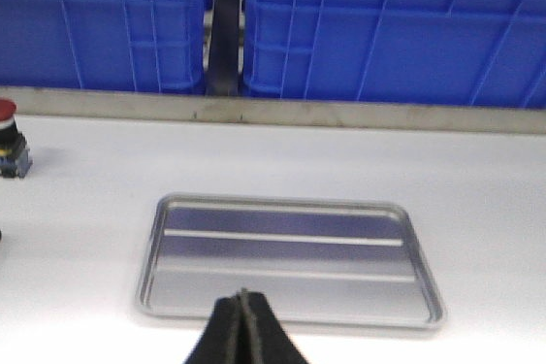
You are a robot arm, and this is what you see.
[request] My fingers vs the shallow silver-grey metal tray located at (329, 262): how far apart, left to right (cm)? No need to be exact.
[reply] From here, 8 centimetres right.
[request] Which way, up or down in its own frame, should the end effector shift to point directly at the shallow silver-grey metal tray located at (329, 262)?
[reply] You'd move down.
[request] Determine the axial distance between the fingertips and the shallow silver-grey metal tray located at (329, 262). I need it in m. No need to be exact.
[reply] Approximately 0.27 metres.
